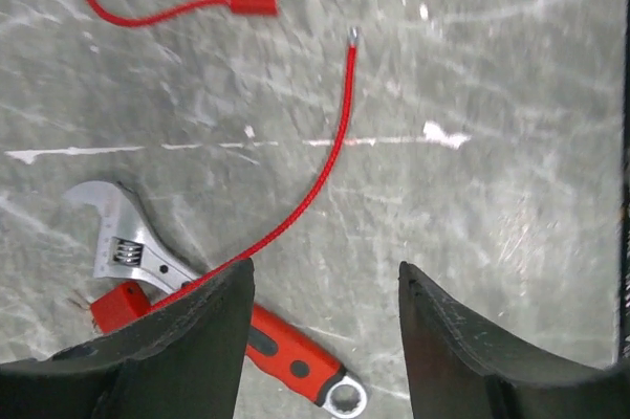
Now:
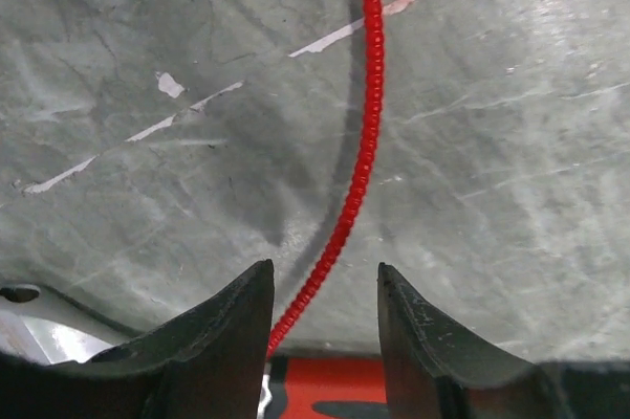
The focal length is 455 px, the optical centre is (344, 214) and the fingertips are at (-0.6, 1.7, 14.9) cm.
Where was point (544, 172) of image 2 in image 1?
[390, 241]
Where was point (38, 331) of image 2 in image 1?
[126, 206]
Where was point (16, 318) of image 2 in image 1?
[120, 195]
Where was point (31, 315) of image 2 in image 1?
[127, 198]
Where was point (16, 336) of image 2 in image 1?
[113, 204]
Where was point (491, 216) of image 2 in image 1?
[359, 252]
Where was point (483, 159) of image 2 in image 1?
[364, 222]
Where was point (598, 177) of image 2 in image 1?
[413, 255]
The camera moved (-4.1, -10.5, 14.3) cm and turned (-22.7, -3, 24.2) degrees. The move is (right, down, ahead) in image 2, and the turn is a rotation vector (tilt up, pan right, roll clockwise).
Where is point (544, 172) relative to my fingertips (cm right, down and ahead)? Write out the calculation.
Match in image 1: (390, 241)
Lens distortion: small
Without the rotation = (390, 241) rotated by (22.7, 3, -24.2) degrees = (385, 31)
Shift in x = 385 - 544 = -159 px
Pixels from centre = 385 - 344 = 41 px
Depth = (focal length × move right - pixels from centre × move ahead) / shift = (455 × (-4.1) - 41 × 14.3) / (-159) = (-1865.5 - 586.3) / (-159) = -2451.8 / (-159) = 15.4 cm
Right of the camera = (x - centre x) × depth / focal length = (544 - 344) × 15.4 / 455 = 6.8 cm
Down from the camera = (y - centre y) × depth / focal length = (172 - 214) × 15.4 / 455 = -1.4 cm
From the fingertips = (right, down, depth) - fingertips = (6.8, -1.4, 15.4) - (-0.6, 1.7, 14.9) = (7.4, -3.1, 0.5) cm
Is that point where the fingertips would close? no
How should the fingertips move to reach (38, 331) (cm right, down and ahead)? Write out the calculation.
Match in image 1: (126, 206)
Lens distortion: small
Without the rotation = (126, 206) rotated by (22.7, 3, -24.2) degrees = (123, 115)
Shift in y = 115 - 331 = -216 px
Pixels from centre = 115 - 214 = -99 px
Depth = (focal length × move down - pixels from centre × move ahead) / shift = (455 × (-10.5) - (-99) × 14.3) / (-216) = (-4777.5 - (-1415.7)) / (-216) = -3361.8 / (-216) = 15.6 cm
Right of the camera ≈ -10.7 cm
Down from the camera ≈ 4.1 cm
From the fingertips = (right, down, depth) - fingertips = (-10.7, 4.1, 15.6) - (-0.6, 1.7, 14.9) = (-10.1, 2.4, 0.7) cm
Is that point where the fingertips would close? no
